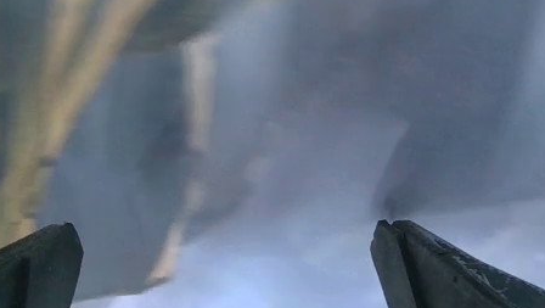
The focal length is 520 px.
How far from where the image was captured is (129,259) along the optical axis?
19.6 cm

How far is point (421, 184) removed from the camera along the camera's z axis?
14.8cm

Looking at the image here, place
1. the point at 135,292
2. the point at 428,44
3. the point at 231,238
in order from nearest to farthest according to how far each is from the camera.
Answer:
the point at 428,44, the point at 231,238, the point at 135,292

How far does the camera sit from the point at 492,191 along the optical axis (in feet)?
0.476

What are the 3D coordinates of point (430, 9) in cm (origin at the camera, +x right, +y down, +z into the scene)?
(3.5, -3.2, 11.8)

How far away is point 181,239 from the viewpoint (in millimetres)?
182

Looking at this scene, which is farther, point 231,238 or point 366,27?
point 231,238

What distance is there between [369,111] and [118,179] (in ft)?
0.279

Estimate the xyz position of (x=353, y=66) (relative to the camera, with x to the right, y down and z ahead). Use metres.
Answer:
(0.020, -0.022, 0.130)

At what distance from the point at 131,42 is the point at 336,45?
54 mm

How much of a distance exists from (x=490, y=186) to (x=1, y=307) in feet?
0.403

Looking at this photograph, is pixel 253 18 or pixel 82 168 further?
pixel 82 168

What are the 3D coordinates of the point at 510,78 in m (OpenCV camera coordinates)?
(0.056, -0.018, 0.124)

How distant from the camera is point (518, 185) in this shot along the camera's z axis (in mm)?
142

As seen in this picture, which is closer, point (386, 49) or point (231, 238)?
point (386, 49)

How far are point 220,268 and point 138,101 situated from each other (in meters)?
0.071

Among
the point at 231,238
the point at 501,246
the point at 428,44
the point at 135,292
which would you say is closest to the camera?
the point at 428,44

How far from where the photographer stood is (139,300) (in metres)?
0.211

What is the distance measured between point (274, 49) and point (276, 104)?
16 mm

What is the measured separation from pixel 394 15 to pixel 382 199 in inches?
2.23

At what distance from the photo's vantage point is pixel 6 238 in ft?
0.667

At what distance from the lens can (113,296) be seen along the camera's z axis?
0.213 meters

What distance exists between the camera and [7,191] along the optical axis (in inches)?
7.29
